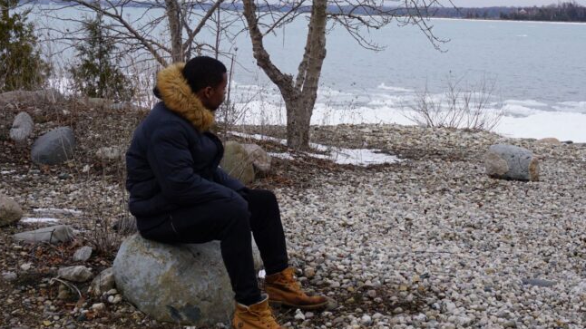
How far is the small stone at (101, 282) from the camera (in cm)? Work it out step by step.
Opposite edges: (87, 291), (114, 276)
Real size ≈ 20.3 cm
Apparent size = sqrt((114 - 87)^2 + (291 - 276)^2) = 31 px
Focal length ≈ 690 px
Depth = focal length * real size / apparent size = 690 * 20.3 / 31 = 451.8 cm
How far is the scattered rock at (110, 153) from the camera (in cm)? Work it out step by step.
Opposite edges: (95, 155), (125, 152)
Real size ≈ 36.1 cm
Apparent size = sqrt((125 - 95)^2 + (155 - 152)^2) = 30 px
Depth = focal length * real size / apparent size = 690 * 36.1 / 30 = 830.3 cm
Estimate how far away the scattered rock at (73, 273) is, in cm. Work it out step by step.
Opposite edges: (57, 273), (93, 273)
Real size ≈ 23.8 cm
Apparent size = 93 - 57 = 36 px
Depth = focal length * real size / apparent size = 690 * 23.8 / 36 = 456.2 cm
